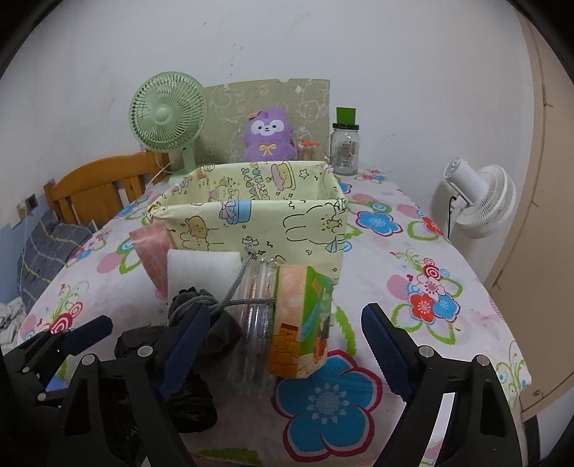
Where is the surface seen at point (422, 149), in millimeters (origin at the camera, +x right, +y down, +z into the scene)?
(488, -343, 619)

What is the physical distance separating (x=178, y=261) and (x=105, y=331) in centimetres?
10.0

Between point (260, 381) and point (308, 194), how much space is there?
259 mm

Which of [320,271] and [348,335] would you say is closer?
[348,335]

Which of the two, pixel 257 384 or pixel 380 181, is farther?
pixel 380 181

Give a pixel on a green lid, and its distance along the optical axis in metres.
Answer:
(346, 116), 0.478 metres

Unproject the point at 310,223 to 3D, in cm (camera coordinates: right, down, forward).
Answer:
(2.2, -1.9, 18.7)

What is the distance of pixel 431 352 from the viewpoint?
0.062 metres

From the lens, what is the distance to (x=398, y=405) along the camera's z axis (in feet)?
0.394

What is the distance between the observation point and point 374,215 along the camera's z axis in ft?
1.202

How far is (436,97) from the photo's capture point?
0.503m

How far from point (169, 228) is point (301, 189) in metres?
0.196

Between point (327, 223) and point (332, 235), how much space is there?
0.014 meters

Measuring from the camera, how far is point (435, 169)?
65.4 cm

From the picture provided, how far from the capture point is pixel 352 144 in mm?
514

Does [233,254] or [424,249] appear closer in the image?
[233,254]

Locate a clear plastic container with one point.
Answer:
[257, 323]

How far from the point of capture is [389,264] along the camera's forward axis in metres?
0.257

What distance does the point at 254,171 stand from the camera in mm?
308
